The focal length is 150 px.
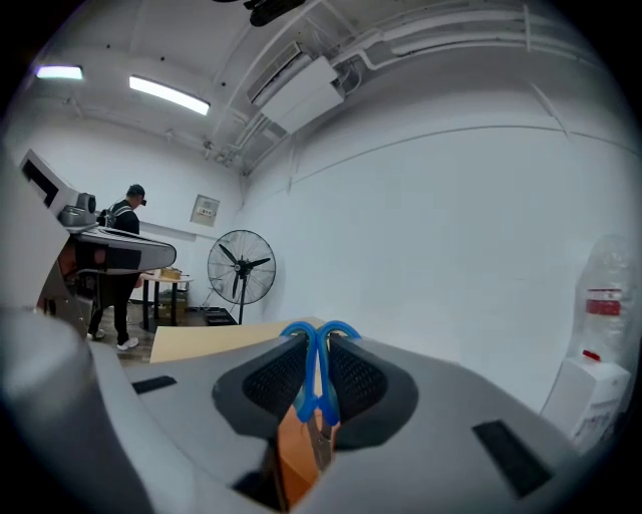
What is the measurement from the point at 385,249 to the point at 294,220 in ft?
3.19

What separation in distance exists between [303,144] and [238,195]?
182.5cm

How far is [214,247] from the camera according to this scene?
1372 millimetres

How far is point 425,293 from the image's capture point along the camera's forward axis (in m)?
0.68

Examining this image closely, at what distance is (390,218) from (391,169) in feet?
1.21

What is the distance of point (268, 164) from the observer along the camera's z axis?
2.26m

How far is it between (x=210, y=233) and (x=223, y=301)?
4.455ft

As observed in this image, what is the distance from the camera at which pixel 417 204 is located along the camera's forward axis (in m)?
0.76

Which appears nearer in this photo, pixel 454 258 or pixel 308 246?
pixel 454 258

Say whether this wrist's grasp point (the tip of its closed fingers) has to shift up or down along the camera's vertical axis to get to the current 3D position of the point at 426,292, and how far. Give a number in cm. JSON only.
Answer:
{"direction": "down", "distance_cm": 11.0}

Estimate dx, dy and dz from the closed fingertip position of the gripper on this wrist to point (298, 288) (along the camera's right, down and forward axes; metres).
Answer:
(-0.191, 0.192, 1.194)

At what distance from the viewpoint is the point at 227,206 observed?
262.2 cm

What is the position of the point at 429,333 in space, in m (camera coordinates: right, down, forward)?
(0.546, 0.368, 0.623)

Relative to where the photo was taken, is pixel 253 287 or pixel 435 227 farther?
pixel 253 287

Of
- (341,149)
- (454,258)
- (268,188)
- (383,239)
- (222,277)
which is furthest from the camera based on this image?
(268,188)

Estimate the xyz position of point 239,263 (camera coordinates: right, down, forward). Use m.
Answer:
(-0.806, 0.029, 1.388)

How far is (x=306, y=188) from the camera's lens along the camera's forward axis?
145.5cm

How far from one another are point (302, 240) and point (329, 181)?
0.58 meters

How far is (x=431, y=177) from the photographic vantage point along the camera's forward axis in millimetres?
709

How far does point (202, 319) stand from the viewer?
2.04 m

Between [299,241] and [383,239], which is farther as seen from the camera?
[299,241]

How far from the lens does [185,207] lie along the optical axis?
204.8cm

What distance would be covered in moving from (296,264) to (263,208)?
3.937 feet

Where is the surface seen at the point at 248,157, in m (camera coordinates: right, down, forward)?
(-1.347, -1.916, 2.332)

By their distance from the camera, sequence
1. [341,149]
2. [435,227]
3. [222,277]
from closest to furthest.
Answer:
[435,227]
[341,149]
[222,277]

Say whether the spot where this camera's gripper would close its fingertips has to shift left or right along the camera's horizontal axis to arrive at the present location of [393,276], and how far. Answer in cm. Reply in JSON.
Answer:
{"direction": "right", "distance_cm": 41.5}

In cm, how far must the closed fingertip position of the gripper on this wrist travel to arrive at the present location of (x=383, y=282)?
82.3
